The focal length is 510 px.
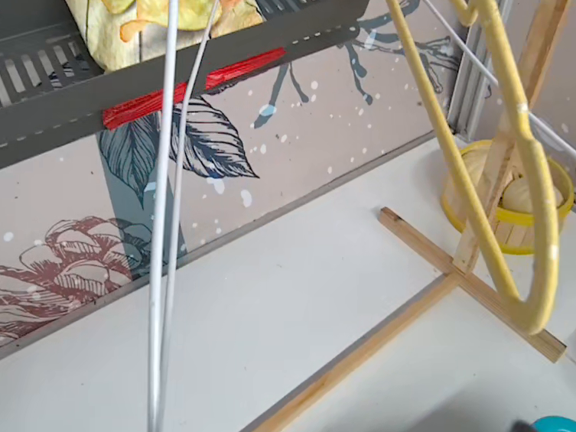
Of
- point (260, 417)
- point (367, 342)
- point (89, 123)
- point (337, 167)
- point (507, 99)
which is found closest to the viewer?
point (507, 99)

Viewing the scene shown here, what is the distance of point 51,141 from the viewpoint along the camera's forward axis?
1.231ft

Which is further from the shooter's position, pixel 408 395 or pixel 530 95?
pixel 408 395

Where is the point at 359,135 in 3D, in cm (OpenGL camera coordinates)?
(11.7, 13.3, -89.3)

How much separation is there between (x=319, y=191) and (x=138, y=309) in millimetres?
346

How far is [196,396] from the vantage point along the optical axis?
597 millimetres

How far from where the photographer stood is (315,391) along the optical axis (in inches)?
23.37

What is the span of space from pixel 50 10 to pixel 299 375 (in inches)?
17.74

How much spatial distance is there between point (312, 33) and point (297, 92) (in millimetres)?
302

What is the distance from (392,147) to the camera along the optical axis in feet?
3.120

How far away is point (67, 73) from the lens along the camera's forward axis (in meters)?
0.405

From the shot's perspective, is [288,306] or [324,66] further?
[324,66]

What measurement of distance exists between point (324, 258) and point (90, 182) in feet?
1.096

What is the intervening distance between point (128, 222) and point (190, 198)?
9.4 cm

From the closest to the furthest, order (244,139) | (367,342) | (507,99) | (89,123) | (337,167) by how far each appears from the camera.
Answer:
(507,99)
(89,123)
(367,342)
(244,139)
(337,167)

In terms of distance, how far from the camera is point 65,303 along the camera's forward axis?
682mm

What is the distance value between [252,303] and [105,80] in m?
0.391

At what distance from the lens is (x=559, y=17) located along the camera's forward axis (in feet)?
1.519

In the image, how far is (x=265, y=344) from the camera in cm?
64.7

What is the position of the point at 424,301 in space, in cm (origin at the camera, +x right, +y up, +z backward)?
(16.4, -9.5, -68.2)

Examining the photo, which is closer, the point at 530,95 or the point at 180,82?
the point at 180,82

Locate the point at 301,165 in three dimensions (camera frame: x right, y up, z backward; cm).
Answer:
(1.7, 8.1, -84.4)

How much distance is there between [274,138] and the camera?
78.0 centimetres
